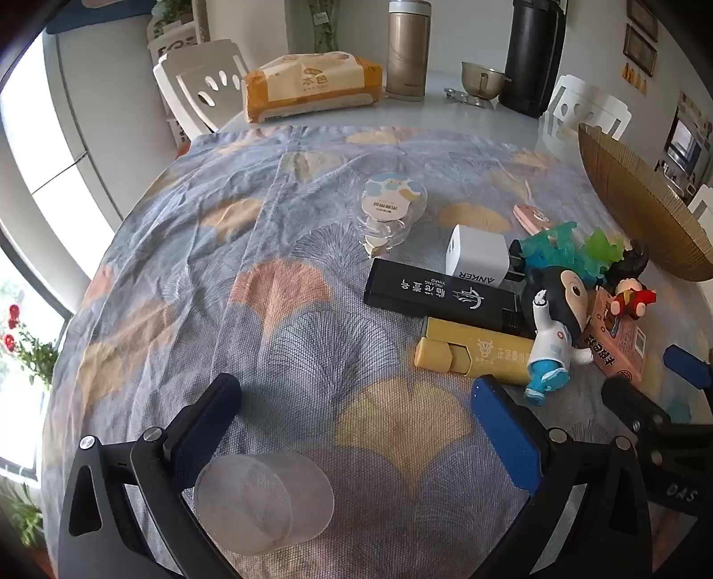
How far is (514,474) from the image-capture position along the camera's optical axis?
0.062 meters

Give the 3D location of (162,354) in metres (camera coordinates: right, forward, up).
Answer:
(-0.101, 0.117, -0.030)

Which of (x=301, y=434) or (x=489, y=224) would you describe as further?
(x=489, y=224)

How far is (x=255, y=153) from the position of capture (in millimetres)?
237

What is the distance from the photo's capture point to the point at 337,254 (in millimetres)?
155

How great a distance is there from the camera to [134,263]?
0.155m

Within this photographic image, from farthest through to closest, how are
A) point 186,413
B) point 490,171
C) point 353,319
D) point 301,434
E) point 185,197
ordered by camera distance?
point 490,171 > point 185,197 > point 353,319 > point 301,434 > point 186,413

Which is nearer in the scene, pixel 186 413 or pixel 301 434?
pixel 186 413

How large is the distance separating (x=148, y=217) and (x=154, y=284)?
0.093m

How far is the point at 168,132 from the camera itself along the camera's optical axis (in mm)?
733

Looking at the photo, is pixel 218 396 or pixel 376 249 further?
pixel 376 249

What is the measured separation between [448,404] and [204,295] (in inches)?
5.44

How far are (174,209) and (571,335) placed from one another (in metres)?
0.285

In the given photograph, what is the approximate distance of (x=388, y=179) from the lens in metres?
0.177

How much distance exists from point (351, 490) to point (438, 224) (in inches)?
6.34

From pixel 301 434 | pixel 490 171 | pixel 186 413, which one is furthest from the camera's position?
pixel 490 171

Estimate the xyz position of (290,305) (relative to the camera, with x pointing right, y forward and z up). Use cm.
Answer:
(-3.1, 13.5, -0.4)

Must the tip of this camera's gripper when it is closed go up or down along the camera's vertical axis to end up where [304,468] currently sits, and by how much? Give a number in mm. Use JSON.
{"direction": "down", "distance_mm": 32}

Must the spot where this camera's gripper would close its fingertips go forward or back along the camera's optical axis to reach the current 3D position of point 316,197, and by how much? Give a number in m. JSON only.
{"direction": "forward", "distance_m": 0.056}

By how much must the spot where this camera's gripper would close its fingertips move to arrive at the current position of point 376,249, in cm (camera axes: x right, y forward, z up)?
(1.2, 1.2, 6.0)

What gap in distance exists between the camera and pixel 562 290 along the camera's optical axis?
0.320 ft

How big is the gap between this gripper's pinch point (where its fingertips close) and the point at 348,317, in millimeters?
25

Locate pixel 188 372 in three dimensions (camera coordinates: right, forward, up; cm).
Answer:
(-8.0, 11.3, -3.6)

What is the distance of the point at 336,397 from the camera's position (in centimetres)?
10.9

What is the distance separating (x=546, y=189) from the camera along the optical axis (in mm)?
213

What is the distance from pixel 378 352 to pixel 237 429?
71 millimetres

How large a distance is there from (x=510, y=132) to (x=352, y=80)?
25.1 cm
